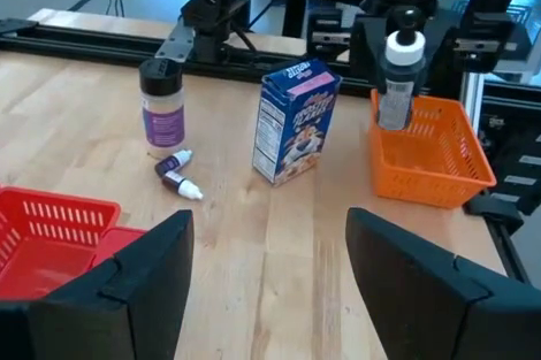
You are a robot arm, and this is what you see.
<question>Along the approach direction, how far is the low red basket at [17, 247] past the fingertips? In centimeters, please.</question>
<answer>19.5 centimeters.</answer>
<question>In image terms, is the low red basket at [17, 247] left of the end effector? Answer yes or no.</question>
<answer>Yes.</answer>
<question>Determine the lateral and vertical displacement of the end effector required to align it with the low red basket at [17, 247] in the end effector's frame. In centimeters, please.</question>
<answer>21.0 centimeters left; 14.1 centimeters down.</answer>
